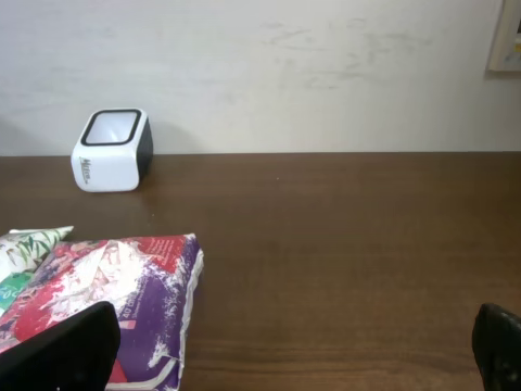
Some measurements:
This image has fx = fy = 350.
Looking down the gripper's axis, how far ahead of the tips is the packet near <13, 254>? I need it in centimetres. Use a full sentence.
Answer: The forward distance from the fingertips along the gripper's pointing direction to the packet near <13, 254> is 20.0 centimetres.
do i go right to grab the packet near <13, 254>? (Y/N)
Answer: N
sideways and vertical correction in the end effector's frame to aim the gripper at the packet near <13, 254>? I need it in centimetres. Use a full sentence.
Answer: It's 26.1 centimetres left and 11.6 centimetres down in the gripper's frame.
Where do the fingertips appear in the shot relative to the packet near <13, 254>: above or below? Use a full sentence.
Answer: The fingertips appear below the packet near <13, 254> in the shot.
